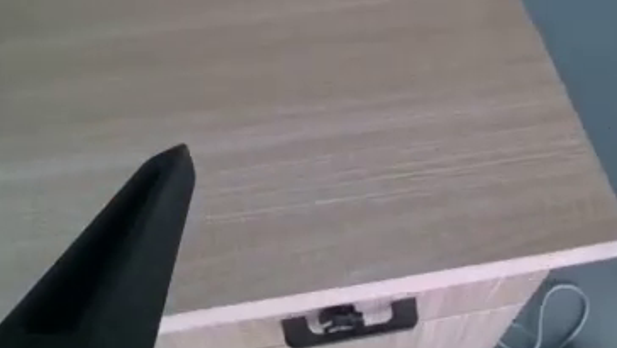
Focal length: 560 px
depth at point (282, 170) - 0.402 m
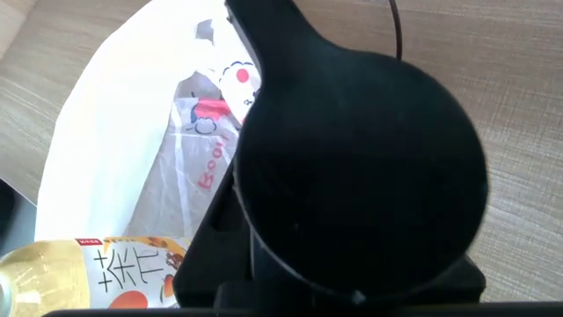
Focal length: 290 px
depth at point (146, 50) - 0.277 m
